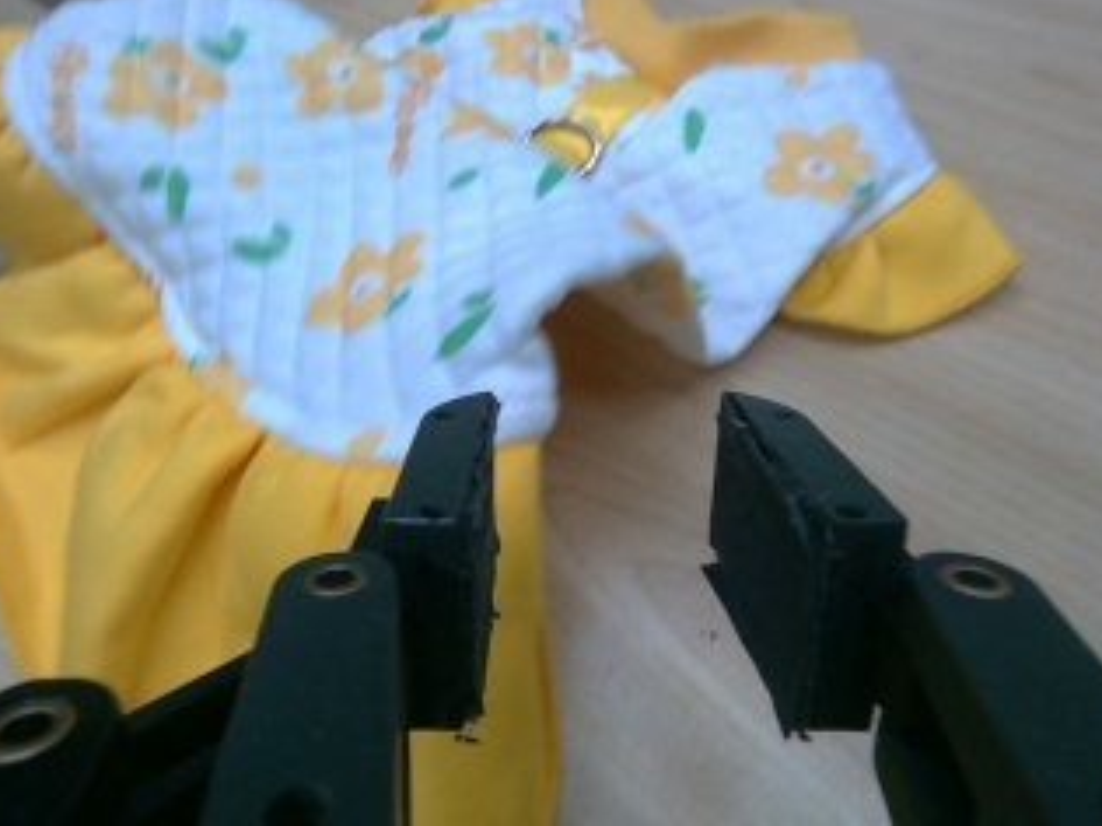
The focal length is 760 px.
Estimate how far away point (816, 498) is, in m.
0.074
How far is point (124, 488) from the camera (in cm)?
16.3
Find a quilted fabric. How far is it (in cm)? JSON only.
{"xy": [302, 166], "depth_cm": 19.3}
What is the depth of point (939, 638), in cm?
6.1
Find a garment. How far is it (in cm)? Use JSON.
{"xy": [292, 229], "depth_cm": 18.7}
